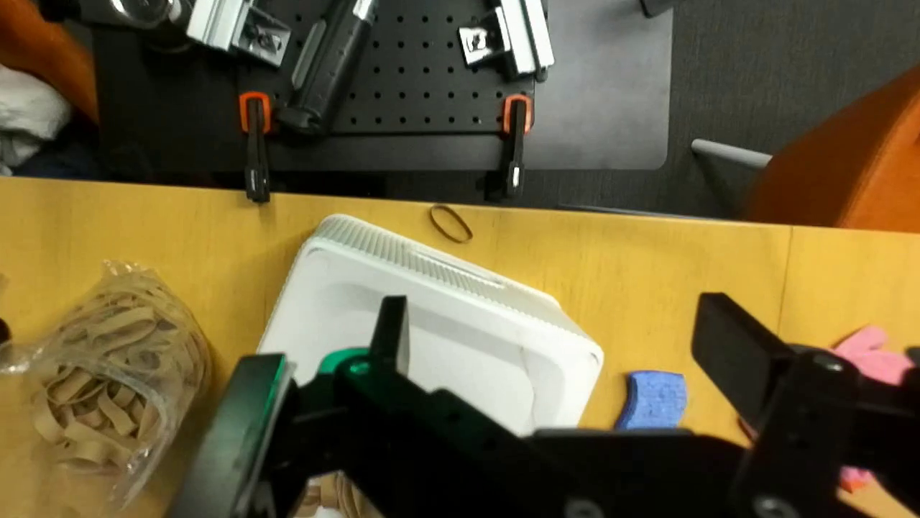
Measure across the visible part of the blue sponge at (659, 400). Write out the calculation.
Physical size ~ 6.7 cm
Edges: (627, 400), (686, 400)
Apparent size = 686 - 627 = 59 px
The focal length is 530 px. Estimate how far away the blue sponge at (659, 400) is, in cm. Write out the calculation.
Distance from the camera = focal length * physical size / apparent size = 530 * 6.7 / 59 = 60.2 cm
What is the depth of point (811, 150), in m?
1.047
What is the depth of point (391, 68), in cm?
57.0
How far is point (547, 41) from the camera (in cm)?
55.9
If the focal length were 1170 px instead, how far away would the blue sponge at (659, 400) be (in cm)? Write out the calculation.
Distance from the camera = focal length * physical size / apparent size = 1170 * 6.7 / 59 = 132.9 cm
